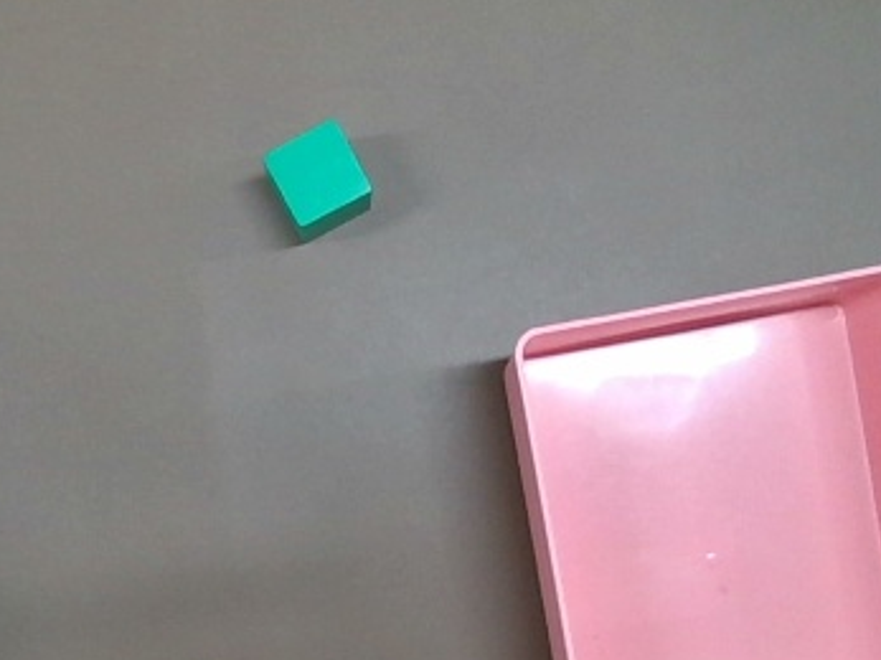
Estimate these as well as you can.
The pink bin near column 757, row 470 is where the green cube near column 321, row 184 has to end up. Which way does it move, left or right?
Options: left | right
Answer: right
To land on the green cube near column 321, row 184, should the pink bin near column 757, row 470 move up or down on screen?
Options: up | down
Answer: up
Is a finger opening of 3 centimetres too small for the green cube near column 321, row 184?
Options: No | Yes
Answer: Yes
